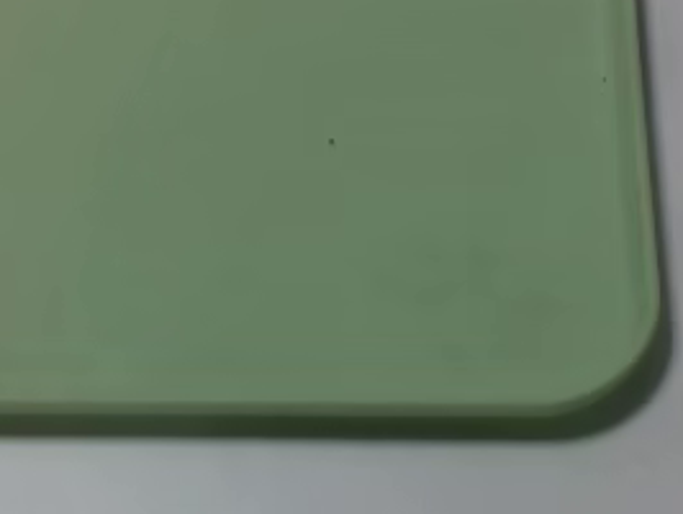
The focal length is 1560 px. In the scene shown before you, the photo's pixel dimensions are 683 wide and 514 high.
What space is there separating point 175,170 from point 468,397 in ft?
0.344

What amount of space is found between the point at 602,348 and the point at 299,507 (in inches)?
3.43

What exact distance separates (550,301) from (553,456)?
43 mm

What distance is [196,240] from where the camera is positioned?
41.7 cm

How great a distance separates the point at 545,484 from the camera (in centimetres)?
37.9

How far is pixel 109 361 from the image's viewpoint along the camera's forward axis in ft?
1.309

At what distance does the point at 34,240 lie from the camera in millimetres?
419

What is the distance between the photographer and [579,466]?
382mm

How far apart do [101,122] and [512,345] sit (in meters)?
0.133

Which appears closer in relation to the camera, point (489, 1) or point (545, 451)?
point (545, 451)

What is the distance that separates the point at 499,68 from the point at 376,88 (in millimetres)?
36

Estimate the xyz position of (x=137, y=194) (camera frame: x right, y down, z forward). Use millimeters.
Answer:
(-56, -17, 426)

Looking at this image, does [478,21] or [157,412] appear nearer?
[157,412]

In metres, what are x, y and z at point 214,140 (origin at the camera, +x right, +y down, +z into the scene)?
(-0.035, -0.033, 0.434)

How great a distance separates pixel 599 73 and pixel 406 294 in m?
0.091

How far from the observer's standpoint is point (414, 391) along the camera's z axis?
0.392m

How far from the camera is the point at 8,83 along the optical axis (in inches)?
17.59

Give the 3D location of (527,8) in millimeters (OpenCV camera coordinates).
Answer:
(54, -72, 455)

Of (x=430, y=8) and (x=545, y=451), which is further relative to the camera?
(x=430, y=8)

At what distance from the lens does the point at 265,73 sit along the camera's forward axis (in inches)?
17.56

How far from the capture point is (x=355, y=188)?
42.4cm
